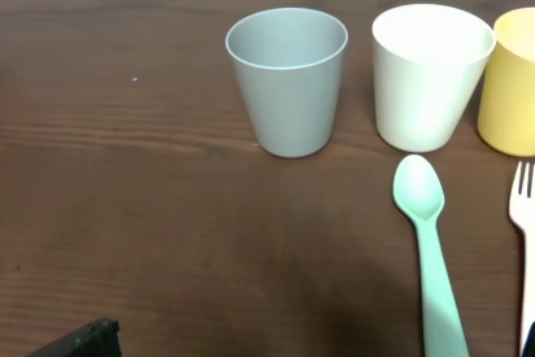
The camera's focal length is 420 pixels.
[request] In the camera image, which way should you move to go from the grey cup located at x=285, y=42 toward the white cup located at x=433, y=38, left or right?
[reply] Right.
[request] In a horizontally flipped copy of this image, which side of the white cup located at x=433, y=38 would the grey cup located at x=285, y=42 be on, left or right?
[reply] Right.
